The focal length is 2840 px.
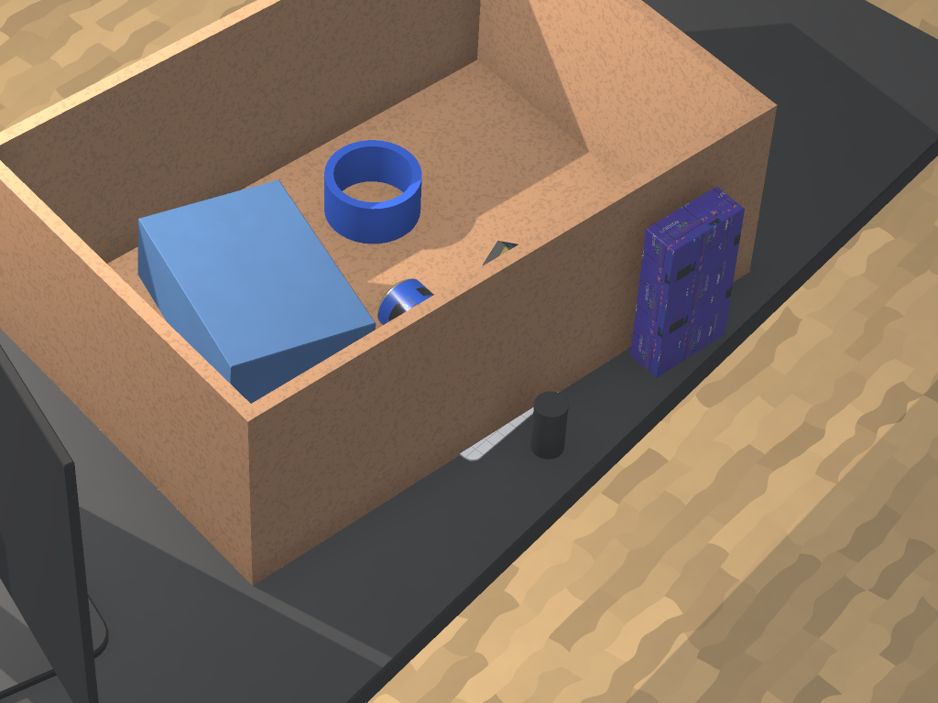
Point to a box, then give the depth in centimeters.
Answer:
(249, 286), 251.3 centimeters

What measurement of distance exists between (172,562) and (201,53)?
47.5 centimetres

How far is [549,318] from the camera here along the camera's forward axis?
252.1 centimetres

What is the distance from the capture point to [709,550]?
11.837 ft

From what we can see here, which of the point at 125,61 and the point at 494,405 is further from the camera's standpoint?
the point at 125,61

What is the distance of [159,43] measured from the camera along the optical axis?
419.7 centimetres

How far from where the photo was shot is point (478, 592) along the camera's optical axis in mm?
2487

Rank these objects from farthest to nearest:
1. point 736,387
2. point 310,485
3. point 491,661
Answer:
point 736,387 > point 491,661 > point 310,485

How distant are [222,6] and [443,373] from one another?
6.268 ft

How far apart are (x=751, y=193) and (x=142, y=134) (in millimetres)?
565

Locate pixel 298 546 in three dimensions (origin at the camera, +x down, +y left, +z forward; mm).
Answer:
(169, 148, 2467)

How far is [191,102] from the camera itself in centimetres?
263.5

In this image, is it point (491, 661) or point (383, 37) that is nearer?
point (383, 37)

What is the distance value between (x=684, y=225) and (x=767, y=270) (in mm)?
226

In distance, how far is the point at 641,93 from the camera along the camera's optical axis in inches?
106.38

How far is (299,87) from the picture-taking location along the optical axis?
8.966 ft

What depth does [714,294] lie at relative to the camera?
8.554 feet

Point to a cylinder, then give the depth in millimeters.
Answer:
(549,425), 2528 millimeters

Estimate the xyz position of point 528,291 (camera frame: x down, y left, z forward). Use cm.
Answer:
(-5.2, -5.1, 246.7)
